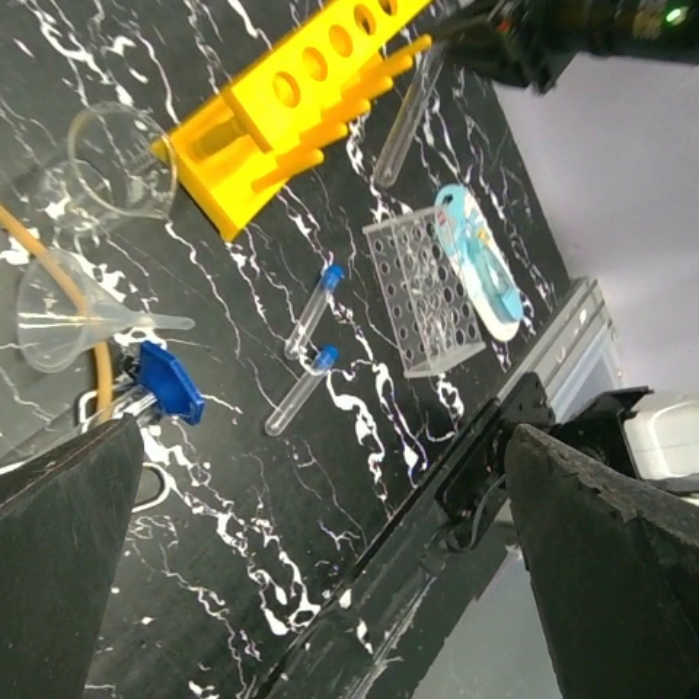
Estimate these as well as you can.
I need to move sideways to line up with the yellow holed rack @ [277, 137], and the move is 26 millimetres left.
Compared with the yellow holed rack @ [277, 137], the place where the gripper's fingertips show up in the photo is lower.
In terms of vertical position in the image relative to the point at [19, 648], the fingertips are further up.
